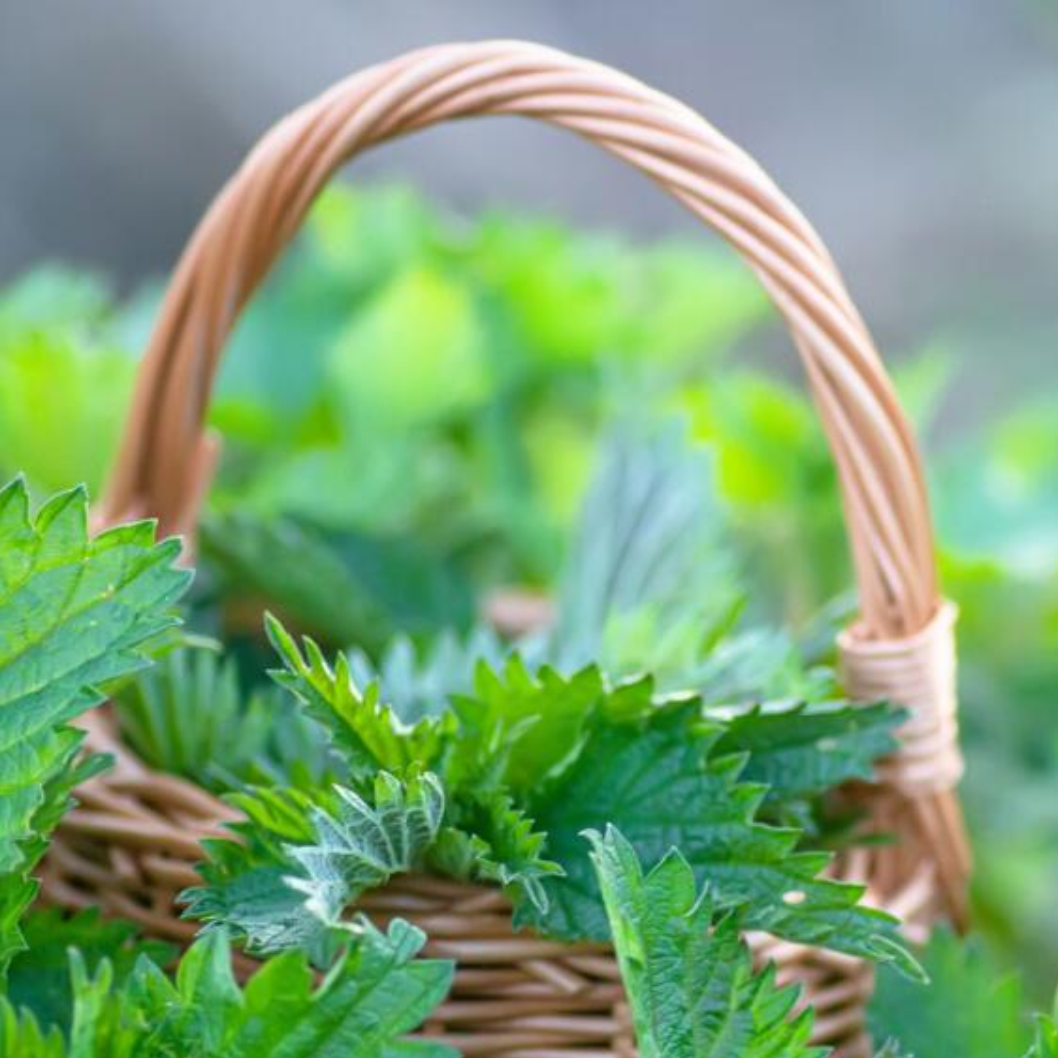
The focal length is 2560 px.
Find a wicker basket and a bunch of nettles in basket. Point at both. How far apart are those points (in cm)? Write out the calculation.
Wicker basket: at (526, 1000), depth: about 50.9 cm
Bunch of nettles in basket: at (539, 740), depth: about 51.8 cm
Difference in the image plane: about 5.1 cm
Depth difference = 51.8 - 50.9 = 0.9 cm
Distance = sqrt(difference in the image plane^2 + depth difference^2) = sqrt(5.1^2 + 0.9^2) = 5.2 cm
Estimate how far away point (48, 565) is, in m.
0.484
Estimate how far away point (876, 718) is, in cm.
53.9
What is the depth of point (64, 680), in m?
0.481
